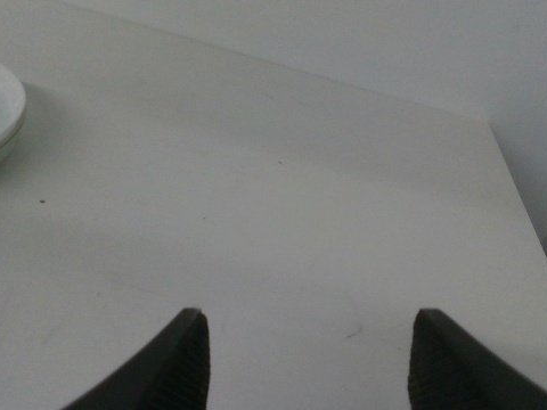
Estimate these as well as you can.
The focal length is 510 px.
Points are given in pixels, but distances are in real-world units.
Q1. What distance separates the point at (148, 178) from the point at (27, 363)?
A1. 16.7cm

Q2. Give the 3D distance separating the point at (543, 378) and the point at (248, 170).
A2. 25.5cm

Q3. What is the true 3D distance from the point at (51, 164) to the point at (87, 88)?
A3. 12.3cm

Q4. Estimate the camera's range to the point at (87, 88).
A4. 46.6cm

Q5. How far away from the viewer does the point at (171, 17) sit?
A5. 61.2cm

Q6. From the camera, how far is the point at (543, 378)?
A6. 31.6cm

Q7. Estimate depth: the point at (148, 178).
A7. 38.2cm

